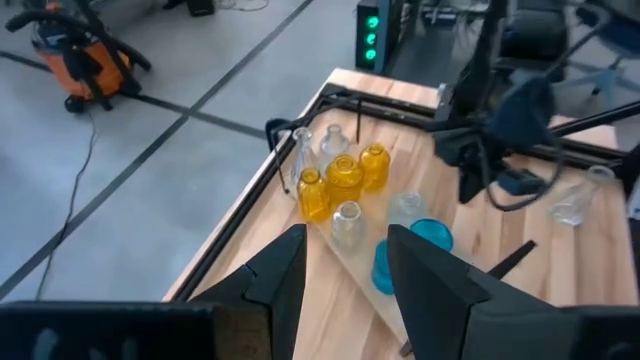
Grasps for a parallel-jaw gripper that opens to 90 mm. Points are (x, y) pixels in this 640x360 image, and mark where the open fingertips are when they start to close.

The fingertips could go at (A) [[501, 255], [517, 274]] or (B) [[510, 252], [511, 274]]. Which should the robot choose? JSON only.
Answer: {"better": "A", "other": "too_narrow"}

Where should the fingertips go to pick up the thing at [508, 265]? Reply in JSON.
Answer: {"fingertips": [[500, 253], [521, 273]]}

